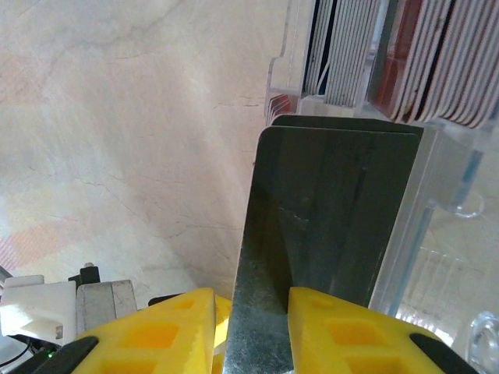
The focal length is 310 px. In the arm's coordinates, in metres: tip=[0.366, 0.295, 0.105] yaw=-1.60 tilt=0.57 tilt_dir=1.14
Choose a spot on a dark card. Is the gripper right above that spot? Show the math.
Dark card: pixel (335, 202)
Where the gripper would land: (250, 303)
Error right in the picture ≈ 0.021 m
Error up in the picture ≈ 0.032 m
Picture right, in the arm's axes = (cos(yaw), sin(yaw)) = (cos(-1.60), sin(-1.60)) = (-0.029, -1.000)
Picture up, in the arm's axes = (-sin(yaw), cos(yaw)) = (1.000, -0.029)
Move = error right × picture right + error up × picture up = 0.021 × (-0.029, -1.000) + 0.032 × (1.000, -0.029) = (0.031, -0.022) m
New position = tip + move = (0.366, 0.295) + (0.031, -0.022) = (0.397, 0.273) m
Length of the move = √(0.031² + (-0.022)²) = 0.038 m
Lined up (within 0.02 m)? 0.038 ≥ 0.02, so no
